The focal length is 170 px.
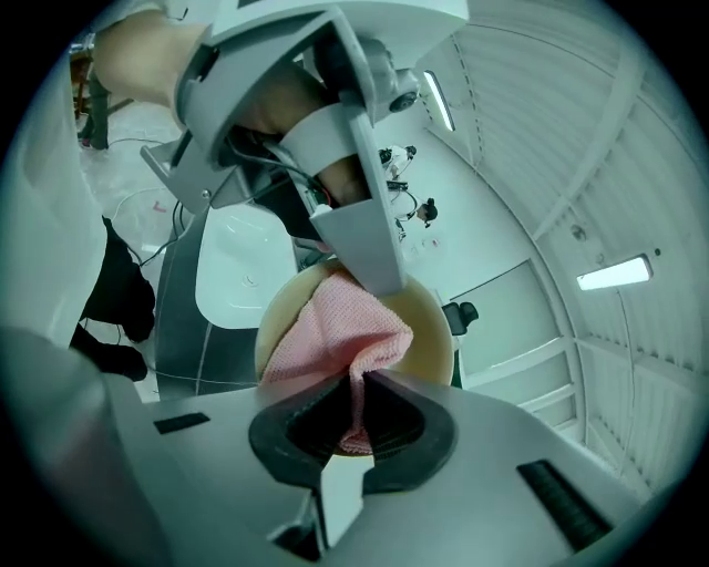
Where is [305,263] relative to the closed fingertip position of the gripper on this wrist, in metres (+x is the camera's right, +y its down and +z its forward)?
(-0.185, -0.125, 0.470)

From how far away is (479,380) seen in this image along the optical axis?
96.25 inches

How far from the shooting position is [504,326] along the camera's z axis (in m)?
2.44

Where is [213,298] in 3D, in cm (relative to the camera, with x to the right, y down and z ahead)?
(-33.3, 3.5, 30.9)

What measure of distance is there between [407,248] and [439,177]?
176.9cm

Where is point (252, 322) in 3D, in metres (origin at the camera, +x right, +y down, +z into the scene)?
(-0.258, 0.096, 0.357)

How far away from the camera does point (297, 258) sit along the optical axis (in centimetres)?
56.3

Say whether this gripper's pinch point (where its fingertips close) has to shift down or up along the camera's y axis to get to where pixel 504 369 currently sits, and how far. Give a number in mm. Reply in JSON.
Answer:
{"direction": "down", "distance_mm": 1502}

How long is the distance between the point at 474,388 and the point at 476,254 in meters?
2.56

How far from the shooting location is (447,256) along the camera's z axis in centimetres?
304.4

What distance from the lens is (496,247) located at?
2.53m

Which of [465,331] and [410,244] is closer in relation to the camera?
[465,331]

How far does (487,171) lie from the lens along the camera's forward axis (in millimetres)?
2382

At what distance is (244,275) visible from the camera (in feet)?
1.38

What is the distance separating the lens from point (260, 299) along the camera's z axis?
0.42m

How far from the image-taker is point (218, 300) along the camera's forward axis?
1.046ft

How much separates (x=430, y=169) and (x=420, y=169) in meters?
0.23

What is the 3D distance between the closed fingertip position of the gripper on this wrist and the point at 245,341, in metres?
0.34

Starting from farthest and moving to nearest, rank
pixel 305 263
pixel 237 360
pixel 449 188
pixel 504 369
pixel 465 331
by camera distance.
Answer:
pixel 449 188 → pixel 504 369 → pixel 465 331 → pixel 305 263 → pixel 237 360

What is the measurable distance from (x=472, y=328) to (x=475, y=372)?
2.872 feet

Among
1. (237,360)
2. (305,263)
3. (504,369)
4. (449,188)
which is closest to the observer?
(237,360)

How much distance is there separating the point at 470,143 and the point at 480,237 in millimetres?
1741

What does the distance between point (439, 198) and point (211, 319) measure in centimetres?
392.7

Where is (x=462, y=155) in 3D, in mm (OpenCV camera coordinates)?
(2161, -2671, 2646)

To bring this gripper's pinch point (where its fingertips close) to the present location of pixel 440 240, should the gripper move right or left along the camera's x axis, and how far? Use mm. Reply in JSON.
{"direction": "right", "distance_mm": 1593}

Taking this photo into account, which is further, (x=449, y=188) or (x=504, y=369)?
(x=449, y=188)

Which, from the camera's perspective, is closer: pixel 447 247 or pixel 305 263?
pixel 305 263
